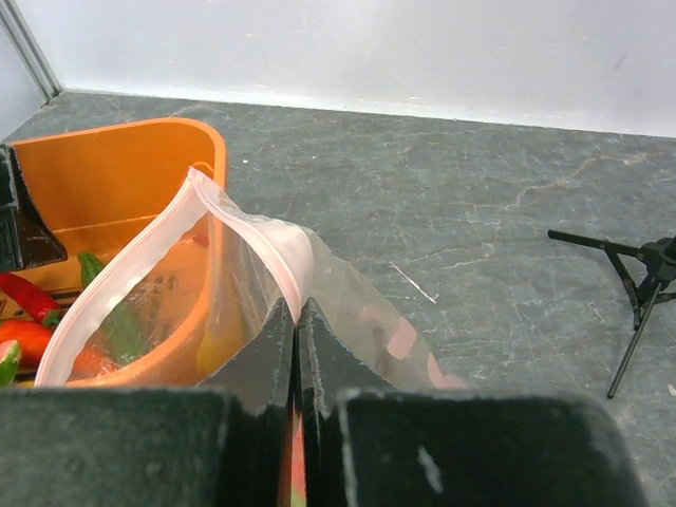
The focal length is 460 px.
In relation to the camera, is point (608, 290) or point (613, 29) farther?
point (613, 29)

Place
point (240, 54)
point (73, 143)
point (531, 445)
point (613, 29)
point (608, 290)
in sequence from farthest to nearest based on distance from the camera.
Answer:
point (240, 54) > point (613, 29) > point (608, 290) > point (73, 143) > point (531, 445)

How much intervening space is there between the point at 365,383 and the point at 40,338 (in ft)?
1.362

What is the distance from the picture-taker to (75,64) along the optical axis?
32.79 inches

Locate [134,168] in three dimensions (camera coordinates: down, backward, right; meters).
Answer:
(-0.085, -0.441, -0.204)

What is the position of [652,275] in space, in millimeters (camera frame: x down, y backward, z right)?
(18, -400, 261)

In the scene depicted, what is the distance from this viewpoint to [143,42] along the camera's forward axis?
75.6 cm

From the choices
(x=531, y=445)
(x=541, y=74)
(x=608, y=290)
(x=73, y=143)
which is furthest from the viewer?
(x=541, y=74)

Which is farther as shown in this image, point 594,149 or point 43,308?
point 594,149

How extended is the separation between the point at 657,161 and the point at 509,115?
0.187m

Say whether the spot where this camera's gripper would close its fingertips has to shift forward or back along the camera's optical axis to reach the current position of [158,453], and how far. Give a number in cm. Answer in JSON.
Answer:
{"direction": "back", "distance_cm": 11.9}

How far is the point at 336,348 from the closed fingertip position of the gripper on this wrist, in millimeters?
50

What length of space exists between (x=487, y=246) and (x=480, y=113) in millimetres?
261

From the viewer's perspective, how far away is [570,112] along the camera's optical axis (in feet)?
2.124

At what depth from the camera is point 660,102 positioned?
61.2cm

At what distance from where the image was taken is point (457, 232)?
524mm

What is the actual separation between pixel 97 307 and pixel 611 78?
0.667m

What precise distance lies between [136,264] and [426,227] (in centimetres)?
40.5

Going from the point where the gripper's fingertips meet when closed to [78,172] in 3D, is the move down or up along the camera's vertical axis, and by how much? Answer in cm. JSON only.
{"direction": "up", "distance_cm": 9.8}

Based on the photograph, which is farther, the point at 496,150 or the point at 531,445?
the point at 496,150

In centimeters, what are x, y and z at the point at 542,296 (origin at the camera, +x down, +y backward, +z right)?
(4.2, -46.0, 19.8)

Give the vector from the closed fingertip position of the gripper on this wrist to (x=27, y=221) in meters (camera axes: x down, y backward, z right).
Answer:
(-0.045, -0.216, -0.249)

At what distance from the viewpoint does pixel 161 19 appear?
71.8 cm

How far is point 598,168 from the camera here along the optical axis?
0.585 meters

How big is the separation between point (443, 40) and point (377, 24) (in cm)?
9.2

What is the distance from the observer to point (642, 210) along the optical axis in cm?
53.1

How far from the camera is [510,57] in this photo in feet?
2.038
